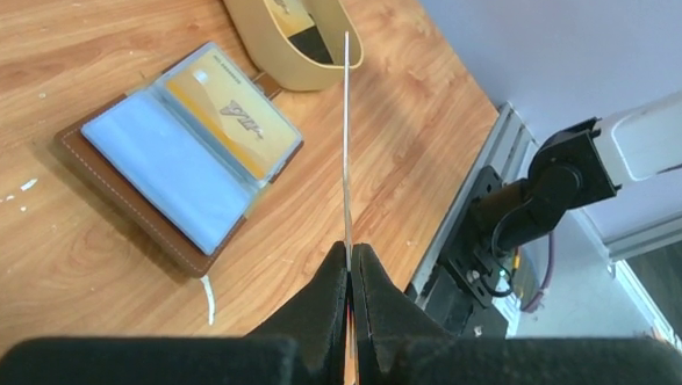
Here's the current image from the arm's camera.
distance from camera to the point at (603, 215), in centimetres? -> Looks like 77.8 centimetres.
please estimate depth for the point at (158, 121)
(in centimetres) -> 29.8 centimetres.
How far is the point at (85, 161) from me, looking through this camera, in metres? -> About 0.255 metres.
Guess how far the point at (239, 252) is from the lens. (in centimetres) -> It's 31.4 centimetres away.
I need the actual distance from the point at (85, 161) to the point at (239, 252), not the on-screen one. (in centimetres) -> About 10.3 centimetres.
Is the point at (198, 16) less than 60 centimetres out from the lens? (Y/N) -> Y
